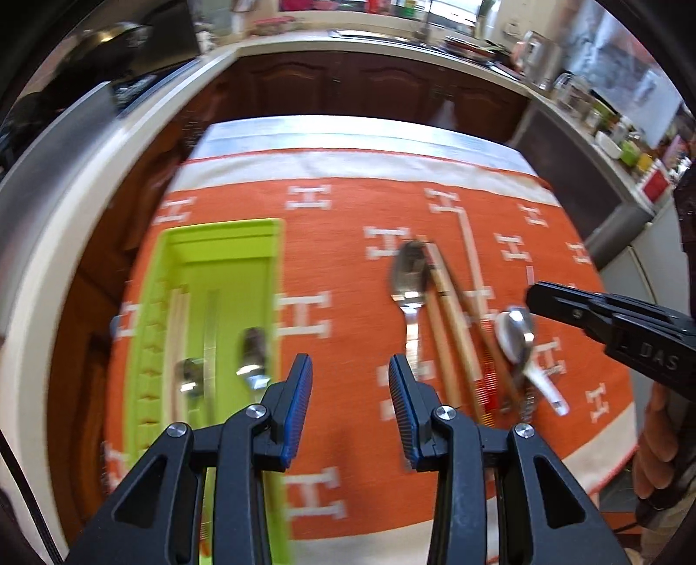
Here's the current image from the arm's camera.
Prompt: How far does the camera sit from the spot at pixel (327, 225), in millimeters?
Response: Approximately 282 mm

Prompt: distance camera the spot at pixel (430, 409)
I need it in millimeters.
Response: Approximately 80 mm

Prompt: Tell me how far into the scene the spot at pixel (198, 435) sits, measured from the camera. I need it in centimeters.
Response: Approximately 6.8 cm

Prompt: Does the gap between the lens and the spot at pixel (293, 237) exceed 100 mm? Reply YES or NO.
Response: YES

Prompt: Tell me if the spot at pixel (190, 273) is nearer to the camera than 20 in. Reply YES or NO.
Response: YES

